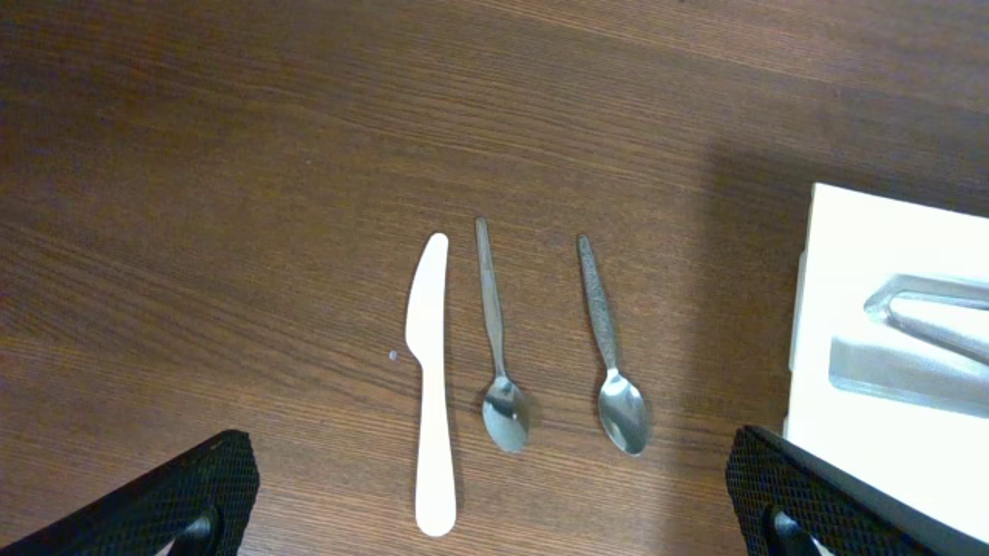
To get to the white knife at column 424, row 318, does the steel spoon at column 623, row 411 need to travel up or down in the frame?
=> Up
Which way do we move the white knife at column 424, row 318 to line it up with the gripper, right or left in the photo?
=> Right
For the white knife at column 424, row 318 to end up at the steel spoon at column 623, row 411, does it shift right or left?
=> Right
